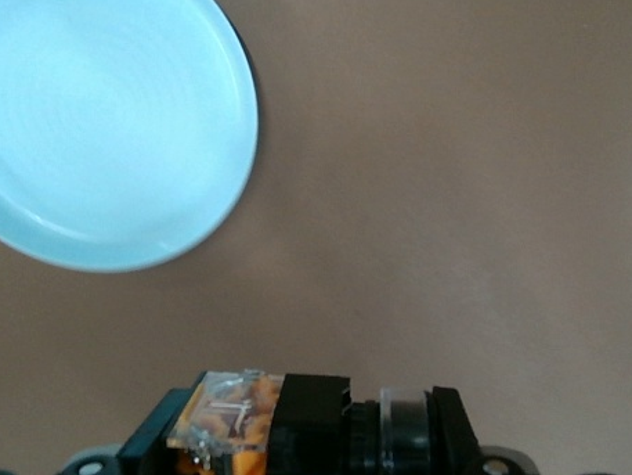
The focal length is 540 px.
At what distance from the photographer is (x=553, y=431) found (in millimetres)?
406

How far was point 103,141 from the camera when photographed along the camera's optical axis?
314mm

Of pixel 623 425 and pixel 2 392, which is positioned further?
pixel 623 425

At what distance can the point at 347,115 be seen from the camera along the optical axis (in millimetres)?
316

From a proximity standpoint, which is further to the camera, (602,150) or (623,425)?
(623,425)

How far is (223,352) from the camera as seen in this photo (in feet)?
1.22

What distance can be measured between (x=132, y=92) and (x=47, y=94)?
46 mm

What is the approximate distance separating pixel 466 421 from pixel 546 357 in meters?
0.28

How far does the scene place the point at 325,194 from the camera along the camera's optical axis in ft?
1.09

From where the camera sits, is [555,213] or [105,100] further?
[555,213]

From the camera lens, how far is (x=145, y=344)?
0.37m

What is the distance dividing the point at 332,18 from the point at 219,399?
229mm

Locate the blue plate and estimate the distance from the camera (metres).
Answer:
[76, 96], 0.304 metres

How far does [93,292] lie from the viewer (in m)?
0.35

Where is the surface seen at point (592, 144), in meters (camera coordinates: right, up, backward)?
(0.174, 0.058, -0.325)

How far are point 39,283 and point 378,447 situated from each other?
0.966ft

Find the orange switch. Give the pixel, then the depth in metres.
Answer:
(292, 449), 0.125 metres

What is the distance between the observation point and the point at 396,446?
4.95 inches

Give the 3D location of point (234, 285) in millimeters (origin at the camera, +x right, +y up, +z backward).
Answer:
(-53, -31, -355)
